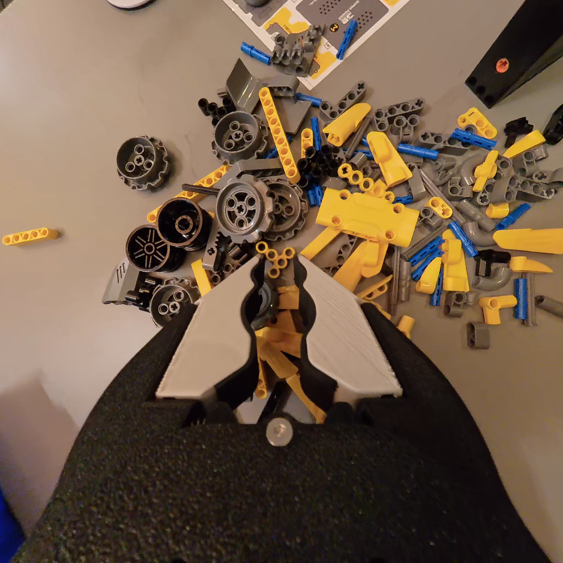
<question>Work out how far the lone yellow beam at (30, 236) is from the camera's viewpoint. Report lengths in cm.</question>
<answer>About 17.8 cm</answer>
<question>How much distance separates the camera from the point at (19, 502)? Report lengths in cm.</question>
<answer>About 17.6 cm</answer>
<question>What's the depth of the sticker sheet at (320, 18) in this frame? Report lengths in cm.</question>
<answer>About 16.7 cm</answer>
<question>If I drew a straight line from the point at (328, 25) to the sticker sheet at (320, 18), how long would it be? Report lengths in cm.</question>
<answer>About 0.9 cm</answer>
